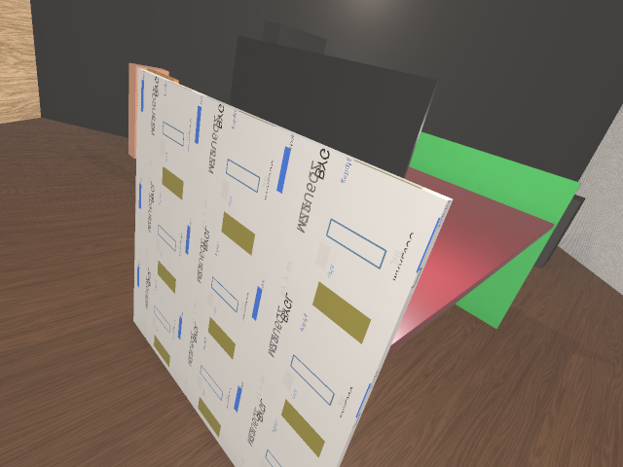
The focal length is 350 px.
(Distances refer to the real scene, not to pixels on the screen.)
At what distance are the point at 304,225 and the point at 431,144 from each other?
6.059 ft

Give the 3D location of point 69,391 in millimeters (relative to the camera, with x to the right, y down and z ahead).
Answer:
(-845, 553, 1228)

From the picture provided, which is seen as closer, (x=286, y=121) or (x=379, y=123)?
(x=379, y=123)

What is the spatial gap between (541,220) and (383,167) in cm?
162.1

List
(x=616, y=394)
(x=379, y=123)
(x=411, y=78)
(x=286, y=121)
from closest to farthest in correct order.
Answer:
(x=411, y=78)
(x=379, y=123)
(x=286, y=121)
(x=616, y=394)

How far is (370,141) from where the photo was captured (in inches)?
29.08

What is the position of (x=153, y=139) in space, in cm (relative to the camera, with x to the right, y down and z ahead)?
(-51.8, -30.8, 115.2)

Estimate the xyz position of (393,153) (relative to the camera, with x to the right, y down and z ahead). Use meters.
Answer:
(0.166, -0.162, 0.710)

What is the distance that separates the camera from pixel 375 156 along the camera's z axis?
738mm

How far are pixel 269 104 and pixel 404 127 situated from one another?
385 mm

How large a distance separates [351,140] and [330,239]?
0.768ft

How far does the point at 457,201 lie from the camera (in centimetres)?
185.5

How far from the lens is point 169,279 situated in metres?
1.242

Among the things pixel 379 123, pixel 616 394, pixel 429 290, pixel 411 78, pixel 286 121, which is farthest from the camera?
pixel 616 394

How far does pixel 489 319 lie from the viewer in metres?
2.229

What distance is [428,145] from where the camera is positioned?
91.08 inches

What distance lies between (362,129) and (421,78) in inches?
5.98

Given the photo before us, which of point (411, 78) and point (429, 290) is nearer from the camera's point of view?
point (411, 78)

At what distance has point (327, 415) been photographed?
782mm

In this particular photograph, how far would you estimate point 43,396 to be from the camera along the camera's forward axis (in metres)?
1.192

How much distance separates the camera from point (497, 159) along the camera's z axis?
6.712ft

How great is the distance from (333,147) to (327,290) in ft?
1.063

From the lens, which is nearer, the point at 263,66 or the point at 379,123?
the point at 379,123
